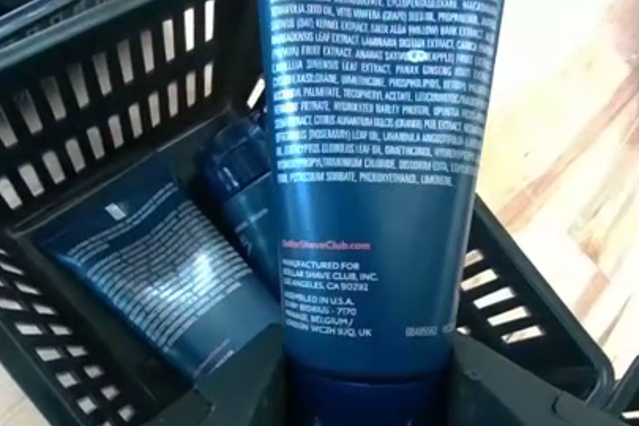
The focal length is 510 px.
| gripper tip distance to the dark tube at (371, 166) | 4.8 cm. |
